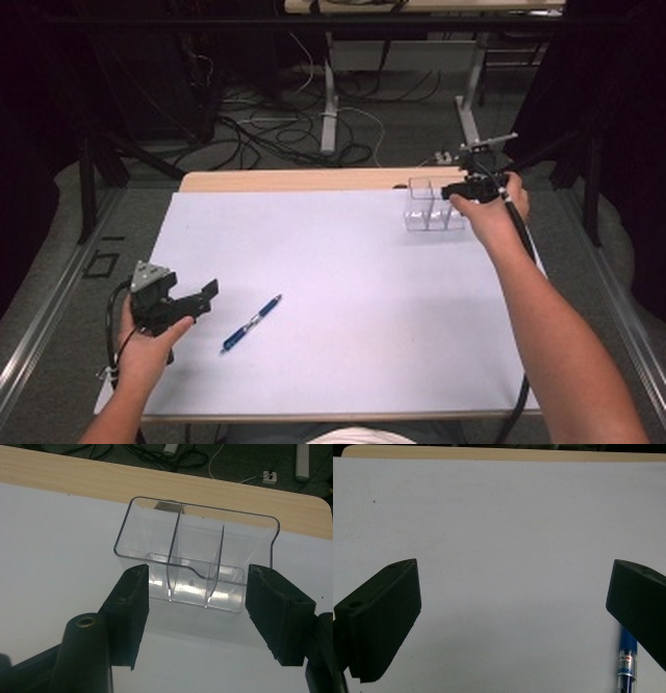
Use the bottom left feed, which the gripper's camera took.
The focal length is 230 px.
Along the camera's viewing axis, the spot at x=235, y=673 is 22.7 centimeters out.
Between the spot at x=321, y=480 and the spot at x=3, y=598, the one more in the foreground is the spot at x=3, y=598.
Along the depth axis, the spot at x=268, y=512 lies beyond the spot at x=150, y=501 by 13.7 centimeters.
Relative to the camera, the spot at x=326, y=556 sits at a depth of 27.9 centimeters.
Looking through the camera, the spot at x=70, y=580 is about 27.7 centimeters away.
